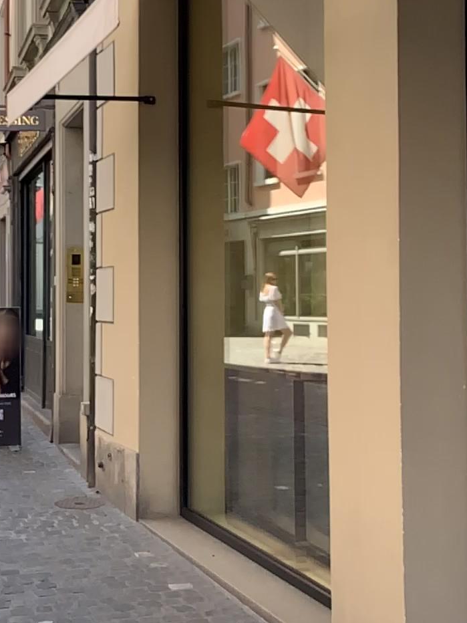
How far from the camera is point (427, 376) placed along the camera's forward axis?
359 centimetres

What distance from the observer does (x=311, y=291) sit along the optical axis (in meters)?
4.18

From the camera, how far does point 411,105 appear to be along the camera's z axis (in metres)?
3.57

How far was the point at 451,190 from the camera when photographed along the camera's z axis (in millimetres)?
3609

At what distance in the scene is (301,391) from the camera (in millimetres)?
4548

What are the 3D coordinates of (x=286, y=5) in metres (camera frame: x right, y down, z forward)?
(0.21, -1.21, 4.21)

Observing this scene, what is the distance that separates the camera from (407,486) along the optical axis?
358cm

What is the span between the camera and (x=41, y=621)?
14.8ft

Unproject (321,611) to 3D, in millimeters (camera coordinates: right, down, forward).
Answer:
(343, 1178, 4333)

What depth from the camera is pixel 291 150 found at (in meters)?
4.18

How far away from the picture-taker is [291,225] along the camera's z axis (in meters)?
4.25
